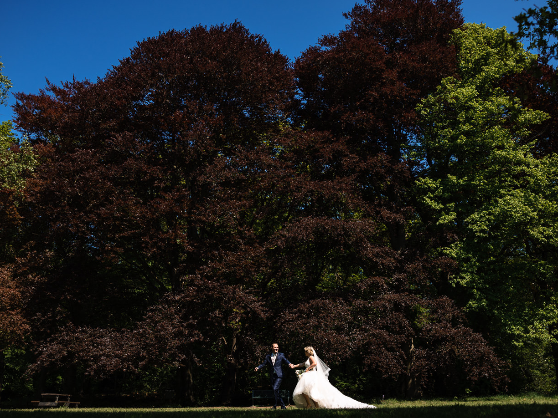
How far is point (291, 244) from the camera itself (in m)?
19.0

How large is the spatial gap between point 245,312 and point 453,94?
13.7 m

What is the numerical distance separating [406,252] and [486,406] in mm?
12434

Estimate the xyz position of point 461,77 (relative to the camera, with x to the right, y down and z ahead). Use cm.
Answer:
(936, -676, 2231)

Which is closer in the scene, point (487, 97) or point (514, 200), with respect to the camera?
point (514, 200)

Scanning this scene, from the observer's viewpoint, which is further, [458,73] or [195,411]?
[458,73]

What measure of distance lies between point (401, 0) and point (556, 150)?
11792 mm

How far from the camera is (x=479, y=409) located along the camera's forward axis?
795 cm

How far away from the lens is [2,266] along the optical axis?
2211cm

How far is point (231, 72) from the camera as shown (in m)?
21.2

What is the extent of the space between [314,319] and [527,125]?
14717mm

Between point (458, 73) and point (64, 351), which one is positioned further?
point (458, 73)

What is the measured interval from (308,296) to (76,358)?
10.2 meters

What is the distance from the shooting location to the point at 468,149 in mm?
20312

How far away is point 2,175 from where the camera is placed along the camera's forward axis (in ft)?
68.7

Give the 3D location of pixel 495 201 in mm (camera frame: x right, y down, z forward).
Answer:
(9825, -319, 19664)

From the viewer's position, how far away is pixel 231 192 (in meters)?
20.2

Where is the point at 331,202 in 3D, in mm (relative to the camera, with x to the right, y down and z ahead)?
(2497, -291, 20569)

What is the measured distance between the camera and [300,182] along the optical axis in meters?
19.7

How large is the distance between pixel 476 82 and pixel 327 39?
27.0 feet

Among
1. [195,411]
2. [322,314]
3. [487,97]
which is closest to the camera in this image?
[195,411]

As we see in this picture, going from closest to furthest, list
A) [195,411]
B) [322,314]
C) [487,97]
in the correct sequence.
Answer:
1. [195,411]
2. [322,314]
3. [487,97]

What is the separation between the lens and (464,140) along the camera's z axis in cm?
1959
